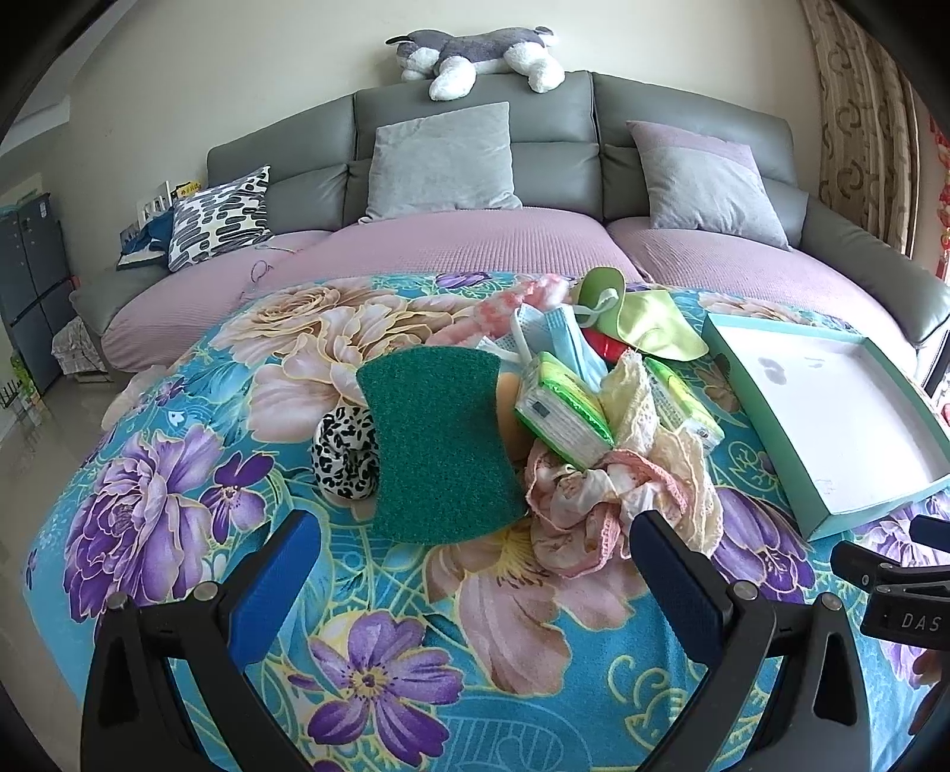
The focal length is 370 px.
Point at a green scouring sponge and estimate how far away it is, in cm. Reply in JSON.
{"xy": [450, 486], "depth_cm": 16.6}
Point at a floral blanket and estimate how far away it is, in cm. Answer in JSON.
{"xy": [466, 658], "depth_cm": 13.3}
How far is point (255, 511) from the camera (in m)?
0.197
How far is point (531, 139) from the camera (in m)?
0.845
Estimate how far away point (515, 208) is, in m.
0.780
